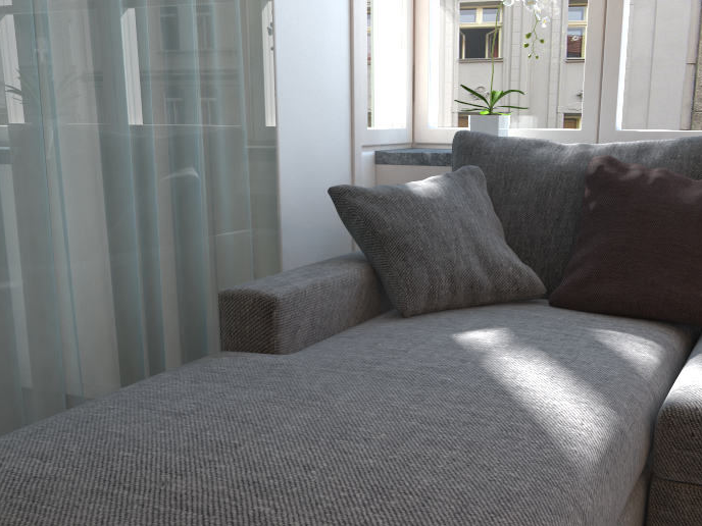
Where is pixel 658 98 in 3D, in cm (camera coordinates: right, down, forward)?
(1900, -1014, 5624)

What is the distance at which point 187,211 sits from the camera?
2.26 m

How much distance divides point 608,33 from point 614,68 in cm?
12

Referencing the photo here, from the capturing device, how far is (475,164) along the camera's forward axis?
2.68m

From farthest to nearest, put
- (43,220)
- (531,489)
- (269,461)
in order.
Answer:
(43,220) > (269,461) > (531,489)

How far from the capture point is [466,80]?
62.6 m

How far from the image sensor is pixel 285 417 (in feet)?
4.87

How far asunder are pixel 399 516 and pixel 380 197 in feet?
4.52

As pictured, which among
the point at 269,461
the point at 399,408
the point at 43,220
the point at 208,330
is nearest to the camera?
the point at 269,461

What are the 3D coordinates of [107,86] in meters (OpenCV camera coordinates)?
(-0.51, -0.37, 2.00)

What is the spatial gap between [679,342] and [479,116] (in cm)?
119

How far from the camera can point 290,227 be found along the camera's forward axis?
2691 millimetres

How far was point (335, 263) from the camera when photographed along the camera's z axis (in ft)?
7.68

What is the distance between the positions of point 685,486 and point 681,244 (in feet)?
2.53

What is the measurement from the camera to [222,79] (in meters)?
2.36

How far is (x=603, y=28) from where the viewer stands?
307 cm

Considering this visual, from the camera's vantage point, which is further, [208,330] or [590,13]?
[590,13]

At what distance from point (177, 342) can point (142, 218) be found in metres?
0.33

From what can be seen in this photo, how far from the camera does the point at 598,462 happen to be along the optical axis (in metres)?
1.36

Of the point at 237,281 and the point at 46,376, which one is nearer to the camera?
the point at 46,376

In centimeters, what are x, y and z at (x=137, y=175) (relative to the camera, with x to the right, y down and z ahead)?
(-48, -19, 209)

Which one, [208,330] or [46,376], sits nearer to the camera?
[46,376]

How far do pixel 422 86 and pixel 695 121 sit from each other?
56190 millimetres
